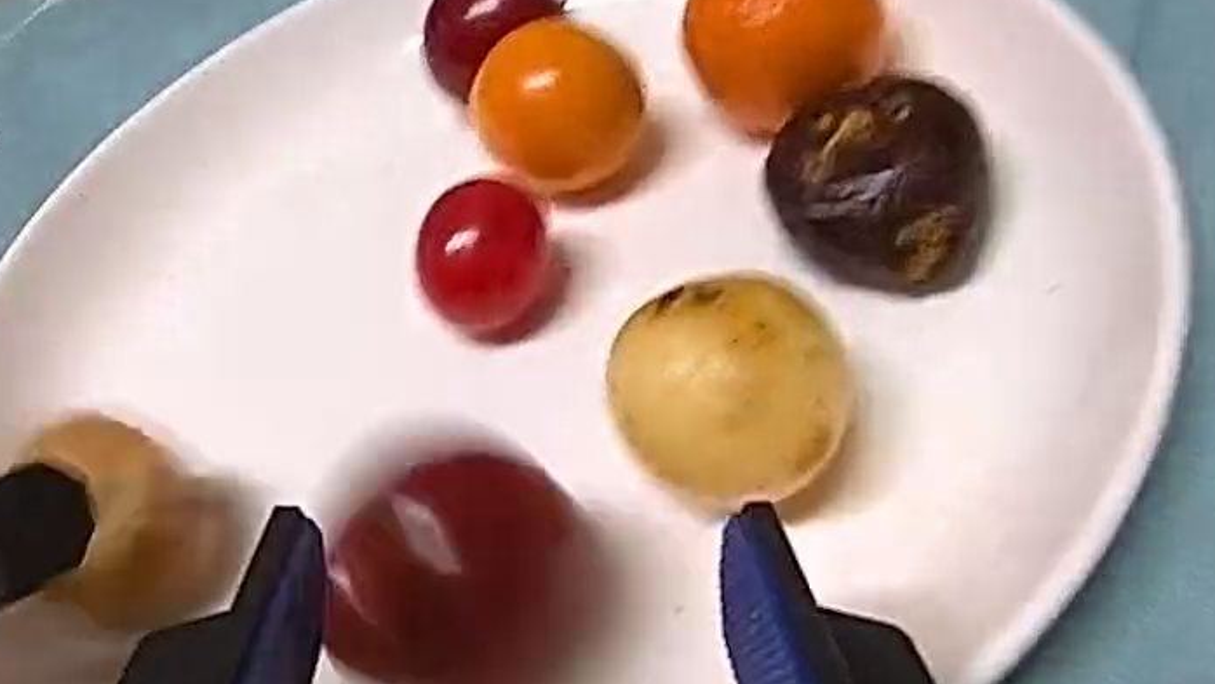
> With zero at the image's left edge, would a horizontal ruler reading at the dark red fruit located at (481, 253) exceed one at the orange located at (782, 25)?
no
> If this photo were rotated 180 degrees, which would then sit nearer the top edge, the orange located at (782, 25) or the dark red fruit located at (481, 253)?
the dark red fruit
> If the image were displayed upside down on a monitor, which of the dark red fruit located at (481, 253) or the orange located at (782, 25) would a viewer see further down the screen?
the orange
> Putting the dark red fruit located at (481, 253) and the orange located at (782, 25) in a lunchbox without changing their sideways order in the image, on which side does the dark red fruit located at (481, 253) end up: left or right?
left
